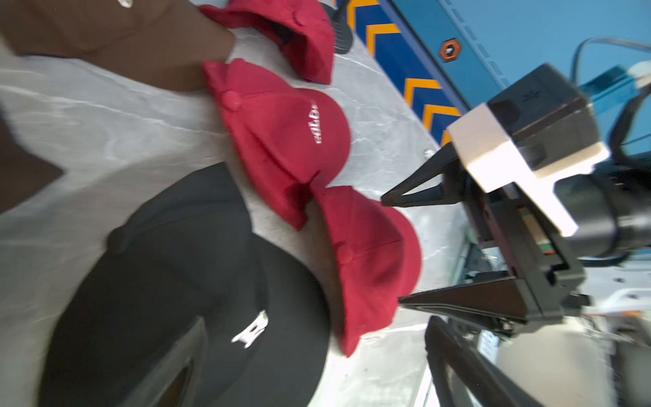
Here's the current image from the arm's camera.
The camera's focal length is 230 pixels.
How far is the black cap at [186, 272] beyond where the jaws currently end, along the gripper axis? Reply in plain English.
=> About 46 millimetres.
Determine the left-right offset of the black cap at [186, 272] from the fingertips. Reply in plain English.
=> 83 millimetres to the left to line up with the black cap at [186, 272].
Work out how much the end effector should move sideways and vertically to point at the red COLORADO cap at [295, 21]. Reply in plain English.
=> The move is 29 millimetres to the left and 145 millimetres up.
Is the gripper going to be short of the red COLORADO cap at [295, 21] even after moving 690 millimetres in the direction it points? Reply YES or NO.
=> NO
